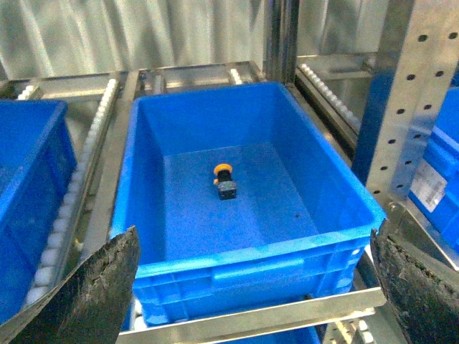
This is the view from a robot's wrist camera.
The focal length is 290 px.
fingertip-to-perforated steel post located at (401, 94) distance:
364 millimeters
